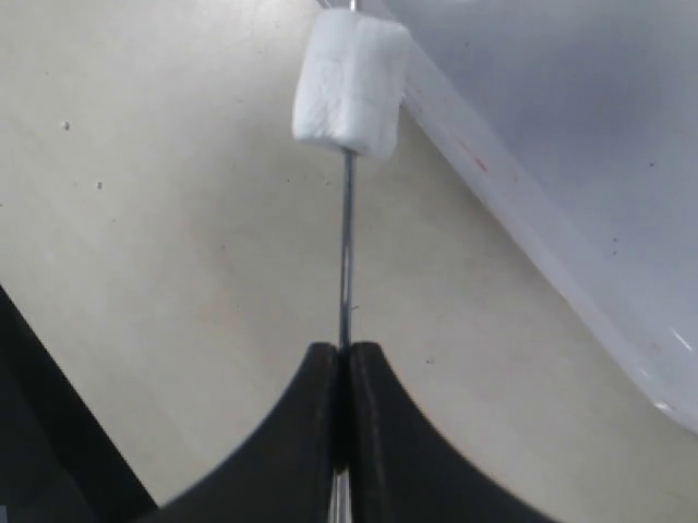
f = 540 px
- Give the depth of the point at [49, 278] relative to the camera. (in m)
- roughly 0.332m
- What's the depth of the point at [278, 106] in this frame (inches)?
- roughly 9.9in
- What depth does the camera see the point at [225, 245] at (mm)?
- roughly 266mm
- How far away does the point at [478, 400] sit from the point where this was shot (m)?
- roughly 0.206m
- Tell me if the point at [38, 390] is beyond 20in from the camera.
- nope
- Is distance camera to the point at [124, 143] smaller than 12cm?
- nope
